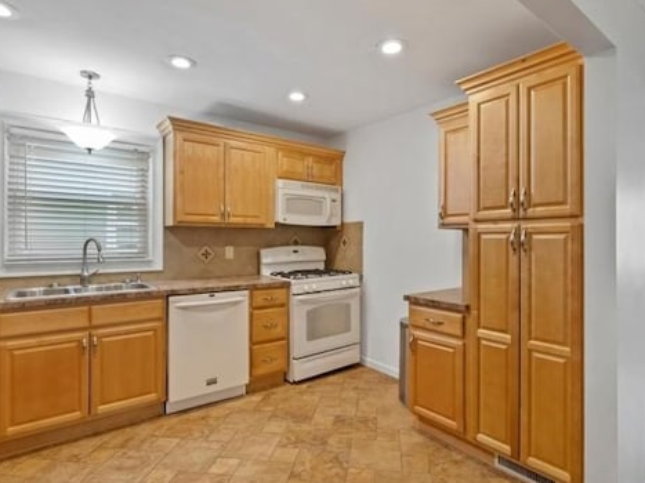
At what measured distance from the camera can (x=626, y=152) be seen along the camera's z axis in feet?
5.49

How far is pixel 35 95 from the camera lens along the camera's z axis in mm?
3055

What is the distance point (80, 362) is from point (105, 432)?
544 millimetres

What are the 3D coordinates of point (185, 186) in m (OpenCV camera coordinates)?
(-1.11, -0.44, 3.36)

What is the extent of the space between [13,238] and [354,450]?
2.76 m

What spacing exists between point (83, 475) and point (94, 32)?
2.47m

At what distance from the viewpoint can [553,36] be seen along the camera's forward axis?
7.39ft

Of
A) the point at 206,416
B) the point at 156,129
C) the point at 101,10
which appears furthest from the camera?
the point at 156,129

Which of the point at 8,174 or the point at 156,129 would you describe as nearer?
the point at 8,174

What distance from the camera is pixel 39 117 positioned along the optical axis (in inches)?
120

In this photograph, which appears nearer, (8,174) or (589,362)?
(589,362)

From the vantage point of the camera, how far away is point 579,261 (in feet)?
5.74

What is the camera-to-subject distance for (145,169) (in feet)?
11.5

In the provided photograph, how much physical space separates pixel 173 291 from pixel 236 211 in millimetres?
971

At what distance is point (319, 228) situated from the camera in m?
4.55

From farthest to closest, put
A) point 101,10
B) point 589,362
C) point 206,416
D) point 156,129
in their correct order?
point 156,129 → point 206,416 → point 101,10 → point 589,362

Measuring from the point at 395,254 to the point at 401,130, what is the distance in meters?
1.15

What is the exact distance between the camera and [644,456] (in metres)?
1.82

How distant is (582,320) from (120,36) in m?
2.88

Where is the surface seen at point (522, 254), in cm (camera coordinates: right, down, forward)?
(102, 7, 197)

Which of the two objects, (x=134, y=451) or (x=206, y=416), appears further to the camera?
(x=206, y=416)

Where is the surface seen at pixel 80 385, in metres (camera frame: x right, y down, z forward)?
(-1.53, 0.92, 2.59)

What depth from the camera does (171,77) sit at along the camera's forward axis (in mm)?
3019
